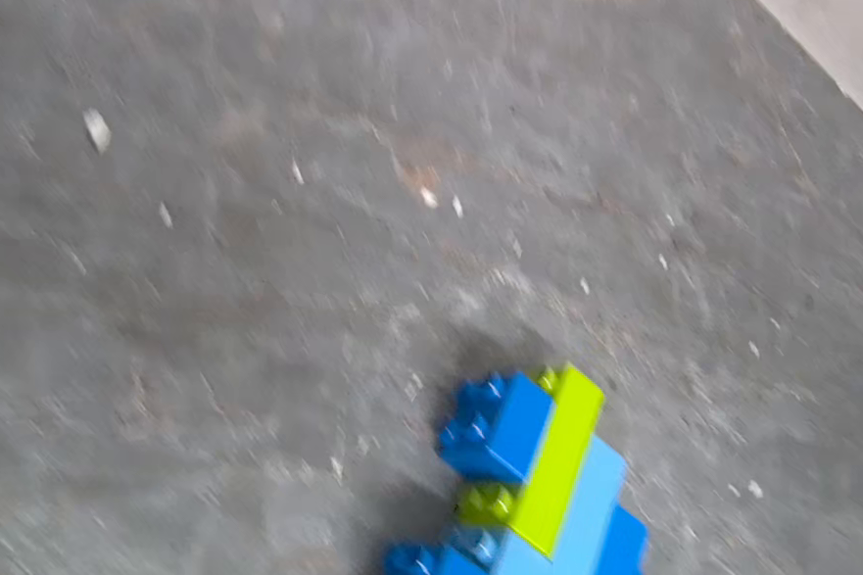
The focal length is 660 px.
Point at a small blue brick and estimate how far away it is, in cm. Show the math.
Location: (489, 439)
Endpoints: (475, 481), (515, 374)
Span in the image = √((515 - 475)² + (481 - 374)²) = 114 px
Actual span ≈ 3.9 cm
Depth = focal length × actual span / span in the image = 660 × 3.9 / 114 = 22.6 cm
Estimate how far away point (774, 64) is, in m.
0.411
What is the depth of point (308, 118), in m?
0.253
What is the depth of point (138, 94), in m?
0.226
